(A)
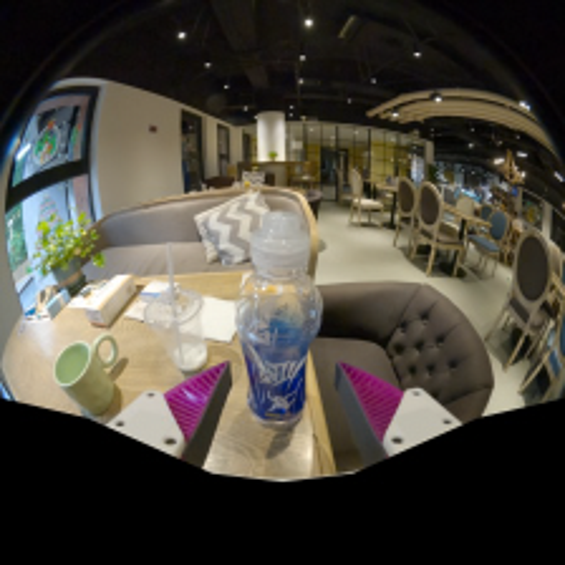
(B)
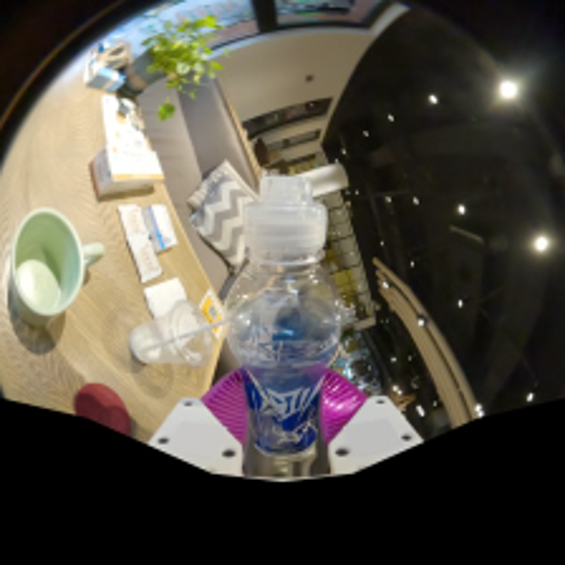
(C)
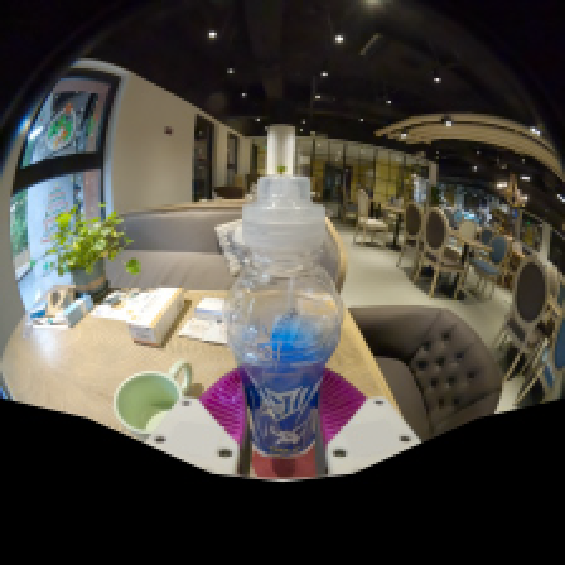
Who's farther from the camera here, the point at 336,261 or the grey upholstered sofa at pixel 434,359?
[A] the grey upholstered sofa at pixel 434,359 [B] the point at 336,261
[B]
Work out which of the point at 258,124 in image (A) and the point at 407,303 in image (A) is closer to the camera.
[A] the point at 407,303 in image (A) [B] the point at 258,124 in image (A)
[A]
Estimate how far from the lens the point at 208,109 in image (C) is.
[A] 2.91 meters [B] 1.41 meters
[A]
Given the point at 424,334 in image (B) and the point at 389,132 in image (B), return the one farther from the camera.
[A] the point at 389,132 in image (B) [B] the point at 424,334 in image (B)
[B]
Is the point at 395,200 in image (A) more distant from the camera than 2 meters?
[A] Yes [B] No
[A]
